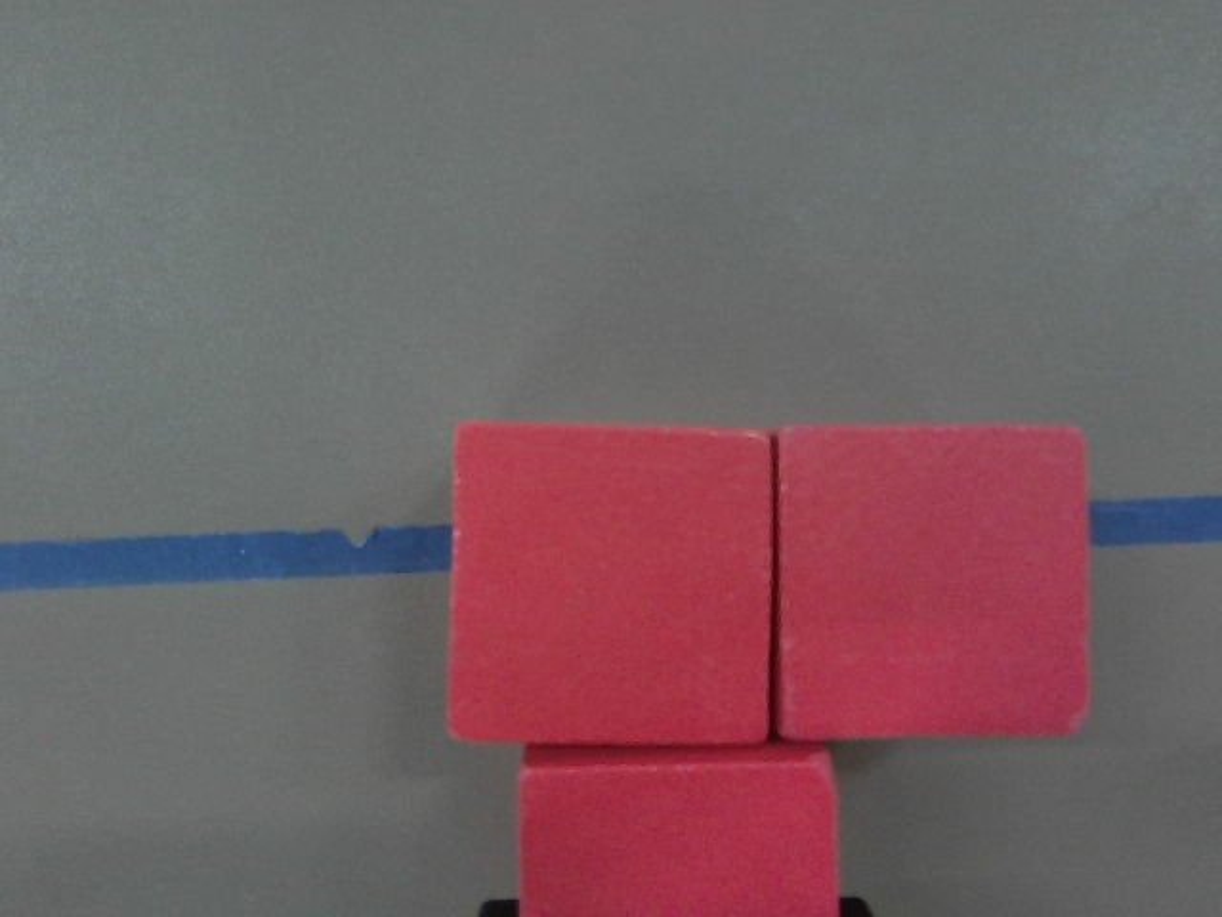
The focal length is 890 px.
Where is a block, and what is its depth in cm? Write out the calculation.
Pixel: (936, 543)
Edges: (779, 582), (1087, 582)
Size in the image = 1087 - 779 = 308 px
Real size ≈ 5.0 cm
Depth = focal length * real size / size in the image = 890 * 5.0 / 308 = 14.4 cm
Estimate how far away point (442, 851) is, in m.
0.189
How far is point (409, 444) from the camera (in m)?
0.189
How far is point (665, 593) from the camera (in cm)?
14.1
